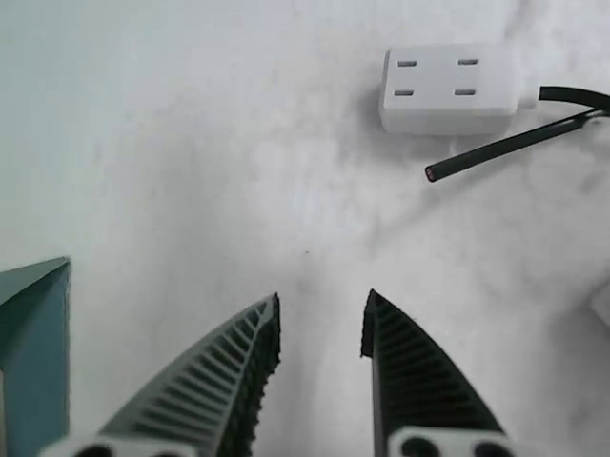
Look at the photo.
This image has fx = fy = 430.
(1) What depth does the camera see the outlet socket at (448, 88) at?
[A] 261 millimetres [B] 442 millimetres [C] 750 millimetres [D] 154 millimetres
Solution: D
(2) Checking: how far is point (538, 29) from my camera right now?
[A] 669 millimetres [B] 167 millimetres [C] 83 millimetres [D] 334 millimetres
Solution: B
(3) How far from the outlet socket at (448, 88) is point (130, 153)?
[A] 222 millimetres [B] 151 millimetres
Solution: B
